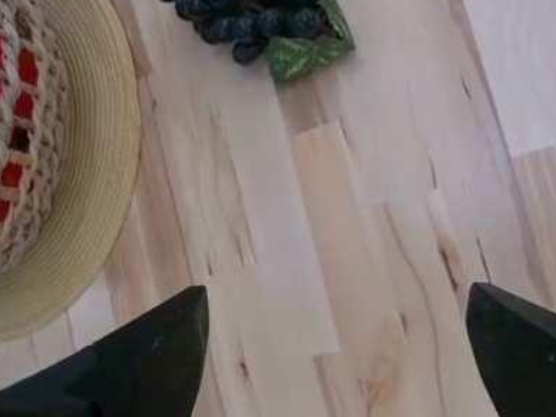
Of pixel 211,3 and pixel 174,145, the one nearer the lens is pixel 211,3.
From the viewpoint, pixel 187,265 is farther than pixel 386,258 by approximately 5.2 cm.
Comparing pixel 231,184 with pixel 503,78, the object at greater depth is pixel 231,184.
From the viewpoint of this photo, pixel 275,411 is 31.8 cm away.
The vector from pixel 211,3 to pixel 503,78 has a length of 18.6 cm.
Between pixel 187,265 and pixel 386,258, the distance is 14.7 cm.
